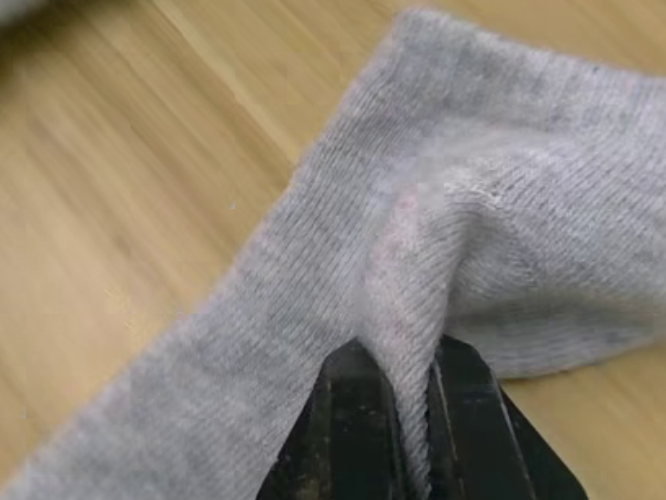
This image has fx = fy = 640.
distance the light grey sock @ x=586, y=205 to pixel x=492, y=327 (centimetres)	2.4
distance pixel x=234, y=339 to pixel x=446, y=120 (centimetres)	5.2
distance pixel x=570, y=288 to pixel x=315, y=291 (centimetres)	3.9
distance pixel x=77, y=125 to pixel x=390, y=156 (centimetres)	7.0
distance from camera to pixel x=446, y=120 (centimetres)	11.2
